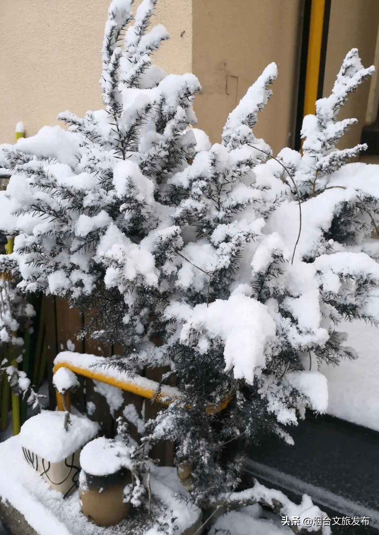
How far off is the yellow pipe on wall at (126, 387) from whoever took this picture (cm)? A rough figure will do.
179 cm
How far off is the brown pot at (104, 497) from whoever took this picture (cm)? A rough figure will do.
169 cm
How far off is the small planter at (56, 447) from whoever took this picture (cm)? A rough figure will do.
179 cm
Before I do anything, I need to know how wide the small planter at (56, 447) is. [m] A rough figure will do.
0.28 m
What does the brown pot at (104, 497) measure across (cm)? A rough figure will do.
18 cm
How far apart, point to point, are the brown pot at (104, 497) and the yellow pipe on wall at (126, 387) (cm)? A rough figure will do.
37 cm
